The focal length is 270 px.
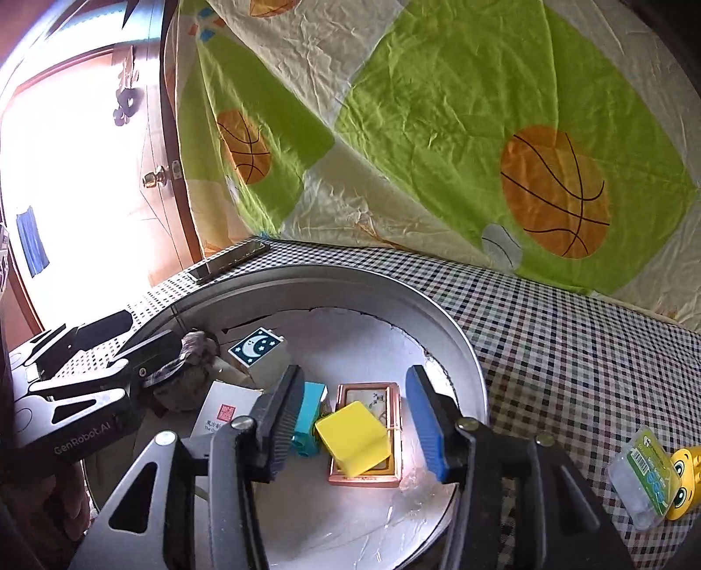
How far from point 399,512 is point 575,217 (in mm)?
345

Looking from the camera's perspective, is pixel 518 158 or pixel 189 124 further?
pixel 189 124

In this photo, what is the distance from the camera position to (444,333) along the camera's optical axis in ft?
0.581

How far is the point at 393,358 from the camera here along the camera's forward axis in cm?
21.7

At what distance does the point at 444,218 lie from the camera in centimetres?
34.8

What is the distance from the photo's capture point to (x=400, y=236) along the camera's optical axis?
403 millimetres

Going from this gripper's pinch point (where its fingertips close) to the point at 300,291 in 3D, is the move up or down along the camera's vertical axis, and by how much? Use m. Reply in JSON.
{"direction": "up", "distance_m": 0.047}

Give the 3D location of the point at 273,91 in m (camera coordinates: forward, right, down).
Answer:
(0.345, -0.139, -0.363)

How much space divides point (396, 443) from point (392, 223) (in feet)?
1.077

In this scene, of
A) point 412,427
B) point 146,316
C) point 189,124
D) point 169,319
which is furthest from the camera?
point 189,124

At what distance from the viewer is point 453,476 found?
60 mm

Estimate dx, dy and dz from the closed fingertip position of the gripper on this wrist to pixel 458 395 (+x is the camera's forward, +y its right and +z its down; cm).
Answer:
(2.8, 6.7, 2.4)

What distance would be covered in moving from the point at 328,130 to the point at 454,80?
207mm

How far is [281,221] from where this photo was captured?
0.464 m

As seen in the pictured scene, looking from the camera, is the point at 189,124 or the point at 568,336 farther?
the point at 189,124

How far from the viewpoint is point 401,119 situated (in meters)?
0.279

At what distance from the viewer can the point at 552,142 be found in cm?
19.8

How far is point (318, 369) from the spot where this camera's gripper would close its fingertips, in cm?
9.7

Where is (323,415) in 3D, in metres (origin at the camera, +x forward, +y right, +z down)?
(0.159, -0.019, 0.071)

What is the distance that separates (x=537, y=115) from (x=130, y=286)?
1555mm

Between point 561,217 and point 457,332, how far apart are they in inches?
9.37

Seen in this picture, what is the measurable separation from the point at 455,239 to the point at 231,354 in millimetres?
320

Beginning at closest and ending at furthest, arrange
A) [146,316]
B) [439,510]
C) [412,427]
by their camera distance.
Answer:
[439,510]
[412,427]
[146,316]

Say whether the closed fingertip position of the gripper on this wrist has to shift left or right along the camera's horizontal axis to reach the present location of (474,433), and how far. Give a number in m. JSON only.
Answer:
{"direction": "right", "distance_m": 0.035}

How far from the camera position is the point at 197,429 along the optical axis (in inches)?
5.24

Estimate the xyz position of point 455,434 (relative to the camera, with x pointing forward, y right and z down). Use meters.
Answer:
(0.070, 0.031, 0.040)
